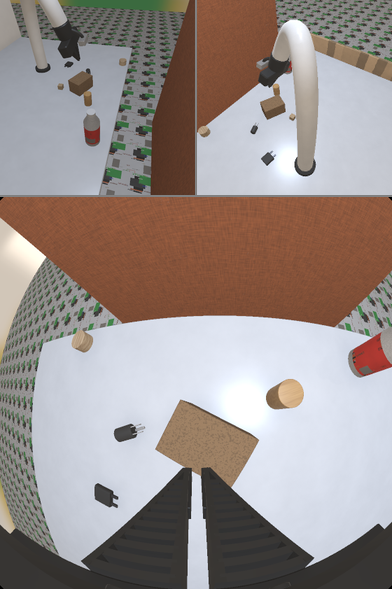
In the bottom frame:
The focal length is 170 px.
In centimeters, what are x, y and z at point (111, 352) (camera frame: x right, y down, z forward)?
(-17.5, -8.5, 31.9)

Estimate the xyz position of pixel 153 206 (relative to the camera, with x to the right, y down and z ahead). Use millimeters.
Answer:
(-103, -454, 226)

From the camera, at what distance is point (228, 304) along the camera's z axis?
2.222 ft

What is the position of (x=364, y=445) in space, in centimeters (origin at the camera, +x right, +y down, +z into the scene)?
(33.5, 10.5, 20.8)

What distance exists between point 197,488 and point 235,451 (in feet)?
0.407

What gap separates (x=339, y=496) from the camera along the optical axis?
0.673 ft

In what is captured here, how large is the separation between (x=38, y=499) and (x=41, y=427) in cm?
235.7

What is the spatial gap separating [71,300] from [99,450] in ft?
7.126

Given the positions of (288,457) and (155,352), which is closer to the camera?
(288,457)

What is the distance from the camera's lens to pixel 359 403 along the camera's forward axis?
8.72 inches

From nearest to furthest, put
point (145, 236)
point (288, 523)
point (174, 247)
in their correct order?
point (288, 523)
point (145, 236)
point (174, 247)

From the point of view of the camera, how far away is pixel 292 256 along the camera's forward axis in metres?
0.345

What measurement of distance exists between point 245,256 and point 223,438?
1.727 feet

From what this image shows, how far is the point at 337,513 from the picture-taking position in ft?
0.651

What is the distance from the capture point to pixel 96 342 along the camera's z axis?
1.087 feet

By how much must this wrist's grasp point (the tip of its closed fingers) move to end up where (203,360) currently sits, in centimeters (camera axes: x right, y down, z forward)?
(1.3, -10.0, 19.4)

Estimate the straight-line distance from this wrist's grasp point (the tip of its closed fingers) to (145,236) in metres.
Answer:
0.563

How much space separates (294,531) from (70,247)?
94.3 centimetres

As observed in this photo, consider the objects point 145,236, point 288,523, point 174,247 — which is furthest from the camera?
point 174,247

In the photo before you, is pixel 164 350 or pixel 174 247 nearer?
pixel 164 350

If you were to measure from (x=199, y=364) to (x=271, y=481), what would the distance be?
23.1cm

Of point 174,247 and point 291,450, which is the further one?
point 174,247

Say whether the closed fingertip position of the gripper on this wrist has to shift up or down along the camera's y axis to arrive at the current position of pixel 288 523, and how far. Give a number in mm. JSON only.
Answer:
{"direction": "down", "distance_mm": 197}

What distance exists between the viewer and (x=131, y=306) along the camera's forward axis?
0.703 m

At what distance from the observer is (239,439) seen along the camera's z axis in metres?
0.189

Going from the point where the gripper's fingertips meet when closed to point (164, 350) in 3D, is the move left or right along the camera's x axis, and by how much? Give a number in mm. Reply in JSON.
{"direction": "left", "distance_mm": 56}

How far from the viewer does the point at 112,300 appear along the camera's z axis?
2.105 feet
